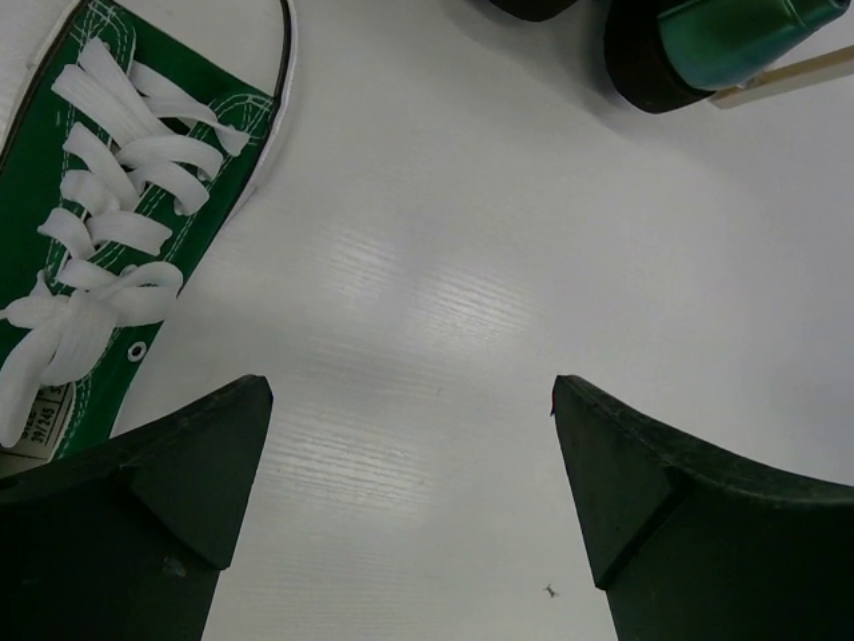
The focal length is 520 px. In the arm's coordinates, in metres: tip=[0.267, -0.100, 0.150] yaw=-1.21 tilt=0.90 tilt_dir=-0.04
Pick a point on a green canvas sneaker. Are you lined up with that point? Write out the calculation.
Green canvas sneaker: at (138, 143)
Spot straight below the gripper: (302, 339)
Gap right in the image ≈ -0.070 m
Gap up in the image ≈ 0.078 m
Image right, in the arm's axes = (cos(yaw), sin(yaw)) = (cos(-1.21), sin(-1.21)) = (0.353, -0.936)
Image up, in the arm's axes = (-sin(yaw), cos(yaw)) = (0.936, 0.353)
Move = gap right · image right + gap up · image up = -0.070 · (0.353, -0.936) + 0.078 · (0.936, 0.353) = (0.048, 0.093) m
Goal = tip + move = (0.267, -0.100) + (0.048, 0.093) = (0.315, -0.007) m
Distance to move = √(0.048² + 0.093²) = 0.105 m
Lined up (within 0.02 m)? 0.105 ≥ 0.02, so no
